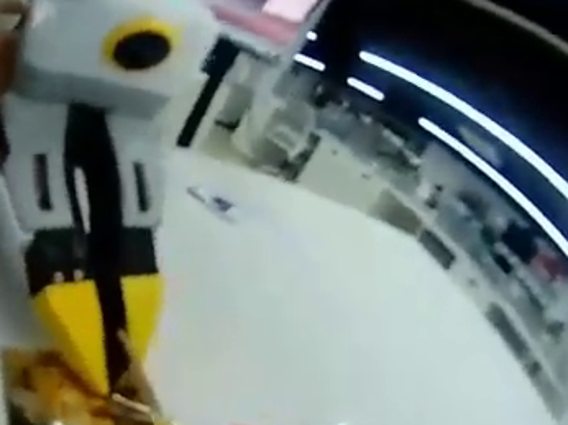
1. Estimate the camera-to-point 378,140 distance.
I'd estimate 4743 mm.
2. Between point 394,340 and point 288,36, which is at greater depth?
Point 288,36 sits farther back.
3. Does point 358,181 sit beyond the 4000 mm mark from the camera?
No.
